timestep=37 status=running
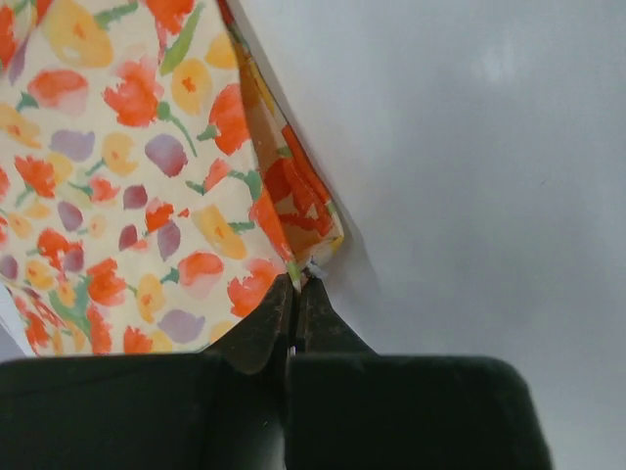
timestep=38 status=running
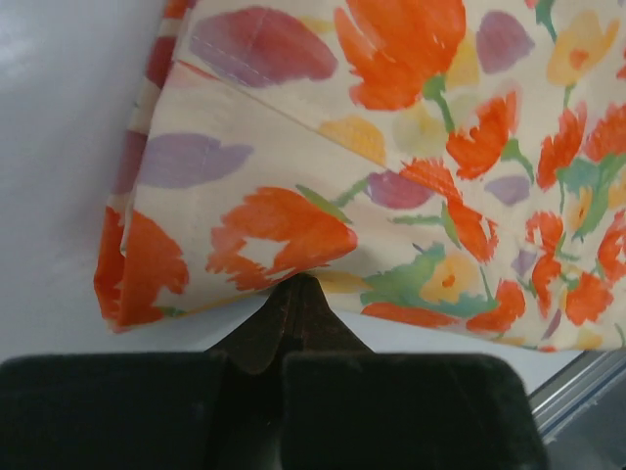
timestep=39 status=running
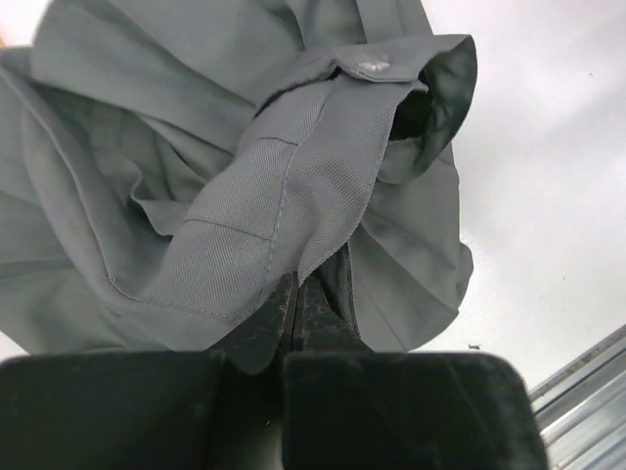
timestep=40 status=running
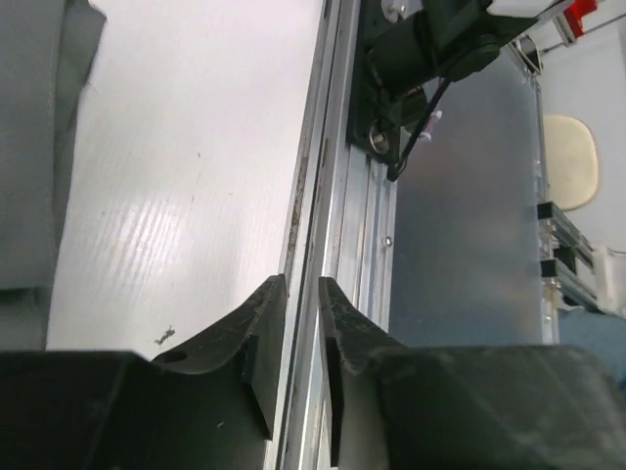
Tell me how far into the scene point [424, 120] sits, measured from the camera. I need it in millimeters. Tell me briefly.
The depth is 372 millimeters.

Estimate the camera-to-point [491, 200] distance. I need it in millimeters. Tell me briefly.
Maybe 564 millimeters.

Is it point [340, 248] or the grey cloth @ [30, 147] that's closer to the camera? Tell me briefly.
Closer: the grey cloth @ [30, 147]

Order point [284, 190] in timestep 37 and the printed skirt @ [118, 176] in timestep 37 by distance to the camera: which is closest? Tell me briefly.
That's point [284, 190] in timestep 37.

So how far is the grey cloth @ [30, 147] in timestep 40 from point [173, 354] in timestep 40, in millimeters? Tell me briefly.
approx 176 millimeters

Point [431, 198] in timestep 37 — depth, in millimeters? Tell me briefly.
It's 129 millimeters away.

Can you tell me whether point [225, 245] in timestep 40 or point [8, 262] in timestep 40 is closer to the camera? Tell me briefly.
It looks like point [8, 262] in timestep 40 is nearer.

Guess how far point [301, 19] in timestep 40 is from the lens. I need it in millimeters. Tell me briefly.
I'd say 345 millimeters.

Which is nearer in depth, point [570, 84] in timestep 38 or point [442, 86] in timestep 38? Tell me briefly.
Point [442, 86] in timestep 38 is in front.

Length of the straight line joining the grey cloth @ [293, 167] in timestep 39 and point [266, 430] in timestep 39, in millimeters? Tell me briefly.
Estimated: 113 millimeters.

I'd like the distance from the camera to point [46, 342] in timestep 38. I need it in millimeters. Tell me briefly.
It's 116 millimeters away.

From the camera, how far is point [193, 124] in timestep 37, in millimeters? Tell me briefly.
About 149 millimeters from the camera.

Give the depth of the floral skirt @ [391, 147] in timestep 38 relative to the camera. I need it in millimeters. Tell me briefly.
The floral skirt @ [391, 147] in timestep 38 sits about 133 millimeters away.

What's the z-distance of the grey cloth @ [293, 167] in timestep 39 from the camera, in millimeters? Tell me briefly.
It's roughly 157 millimeters from the lens.

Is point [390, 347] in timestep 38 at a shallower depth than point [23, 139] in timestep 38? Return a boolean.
false

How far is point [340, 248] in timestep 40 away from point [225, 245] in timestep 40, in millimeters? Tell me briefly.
It comes to 110 millimeters.

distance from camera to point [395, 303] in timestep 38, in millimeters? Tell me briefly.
157 millimeters or so.

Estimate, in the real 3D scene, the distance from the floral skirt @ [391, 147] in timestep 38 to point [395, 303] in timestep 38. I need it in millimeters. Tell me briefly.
Approximately 64 millimeters.

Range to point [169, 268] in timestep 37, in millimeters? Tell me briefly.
It's about 189 millimeters away.

